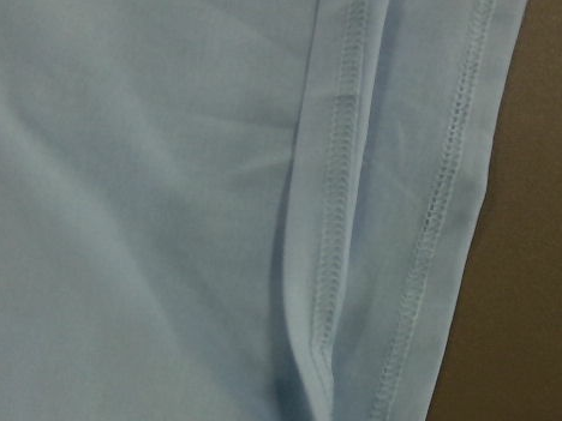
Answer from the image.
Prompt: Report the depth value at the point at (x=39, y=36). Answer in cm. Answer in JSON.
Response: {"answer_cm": 21.3}

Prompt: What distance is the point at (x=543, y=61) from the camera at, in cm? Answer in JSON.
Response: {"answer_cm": 20.0}

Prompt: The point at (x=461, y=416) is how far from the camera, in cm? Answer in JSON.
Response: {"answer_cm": 18.6}

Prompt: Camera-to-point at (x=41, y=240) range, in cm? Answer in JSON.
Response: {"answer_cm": 20.4}

